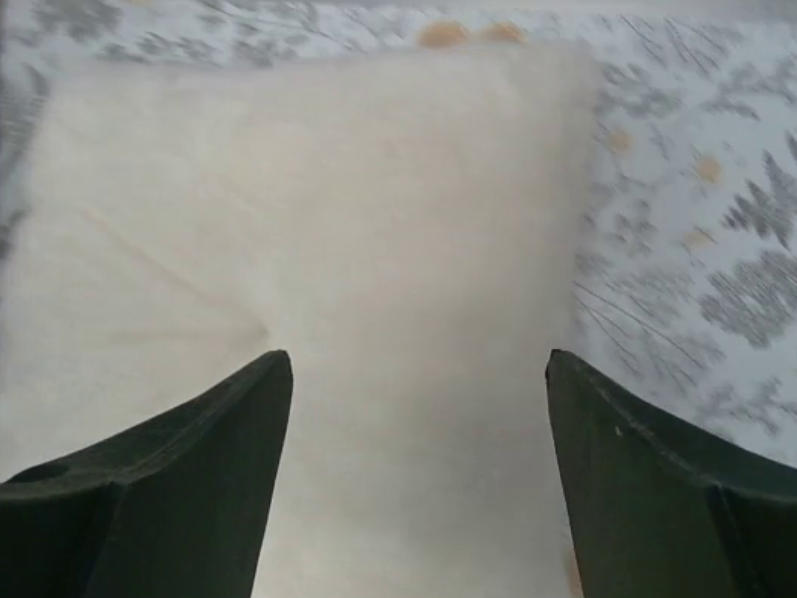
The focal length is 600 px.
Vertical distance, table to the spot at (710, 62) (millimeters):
0
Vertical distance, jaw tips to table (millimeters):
241
